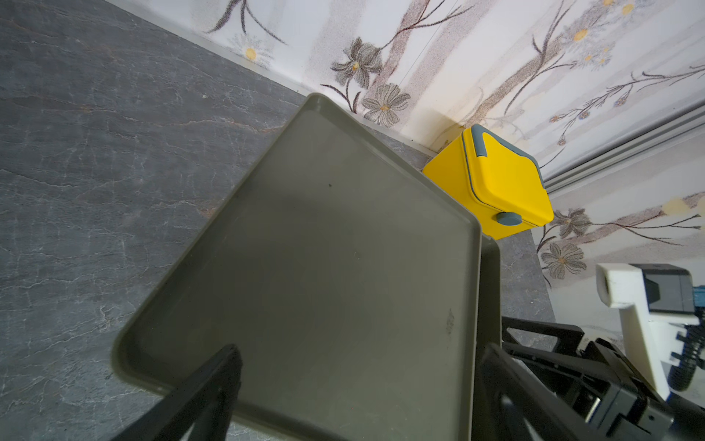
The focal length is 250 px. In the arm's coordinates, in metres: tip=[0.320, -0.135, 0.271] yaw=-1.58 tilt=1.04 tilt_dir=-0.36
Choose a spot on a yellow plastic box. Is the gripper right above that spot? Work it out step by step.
Yellow plastic box: at (481, 169)
Going straight down, the gripper lands at: (309, 355)
Gap right in the image ≈ 0.307 m
Gap up in the image ≈ 0.267 m
Image right, in the arm's axes = (cos(yaw), sin(yaw)) = (cos(-1.58), sin(-1.58)) = (-0.009, -1.000)
Image up, in the arm's axes = (-sin(yaw), cos(yaw)) = (1.000, -0.009)
Move = gap right × image right + gap up × image up = 0.307 × (-0.009, -1.000) + 0.267 × (1.000, -0.009) = (0.264, -0.309) m
New position = tip + move = (0.320, -0.135) + (0.264, -0.309) = (0.584, -0.444) m
Distance to move = √(0.264² + (-0.309)²) = 0.406 m
Lined up (within 0.02 m)? 0.406 ≥ 0.02, so no
